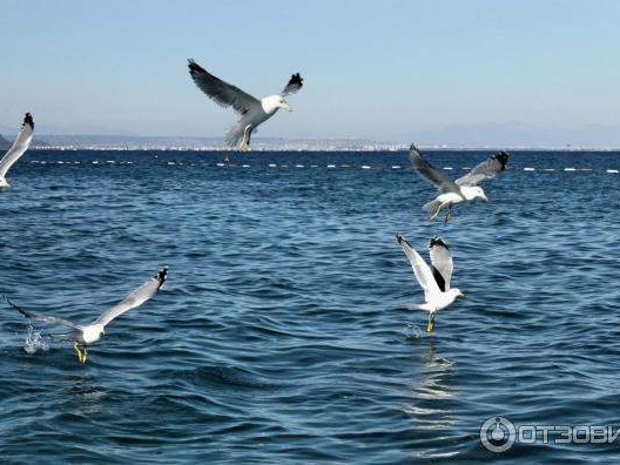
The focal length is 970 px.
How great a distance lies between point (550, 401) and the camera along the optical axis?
12.6 m

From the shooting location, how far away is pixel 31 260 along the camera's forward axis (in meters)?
26.9

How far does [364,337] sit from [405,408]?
4211 mm

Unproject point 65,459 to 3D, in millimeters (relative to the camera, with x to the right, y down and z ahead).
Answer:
(-2721, 2525, 10738)

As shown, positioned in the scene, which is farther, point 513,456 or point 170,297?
point 170,297

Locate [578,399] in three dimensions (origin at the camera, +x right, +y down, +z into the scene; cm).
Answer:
(349, 217, 1260)

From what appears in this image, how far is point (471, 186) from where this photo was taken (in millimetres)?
16708

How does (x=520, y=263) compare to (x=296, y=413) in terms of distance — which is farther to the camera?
(x=520, y=263)

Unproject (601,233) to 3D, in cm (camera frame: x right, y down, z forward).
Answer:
(1027, 2, 3414)

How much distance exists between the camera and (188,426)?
11.7 meters

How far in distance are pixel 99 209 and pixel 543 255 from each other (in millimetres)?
24864

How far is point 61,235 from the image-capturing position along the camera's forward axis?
33.4 m

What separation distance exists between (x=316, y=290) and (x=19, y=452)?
446 inches

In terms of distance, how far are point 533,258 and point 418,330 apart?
1069 cm

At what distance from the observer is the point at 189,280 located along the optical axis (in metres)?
23.3

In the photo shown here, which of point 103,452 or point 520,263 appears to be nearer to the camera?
point 103,452

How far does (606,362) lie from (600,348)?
98 centimetres

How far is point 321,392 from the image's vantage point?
13041 millimetres

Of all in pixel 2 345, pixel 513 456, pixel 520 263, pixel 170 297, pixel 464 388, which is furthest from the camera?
pixel 520 263

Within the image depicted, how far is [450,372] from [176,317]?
6.31m

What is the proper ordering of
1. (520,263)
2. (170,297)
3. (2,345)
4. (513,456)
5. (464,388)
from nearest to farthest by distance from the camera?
(513,456), (464,388), (2,345), (170,297), (520,263)

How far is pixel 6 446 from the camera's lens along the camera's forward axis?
11.1m

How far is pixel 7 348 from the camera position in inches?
612
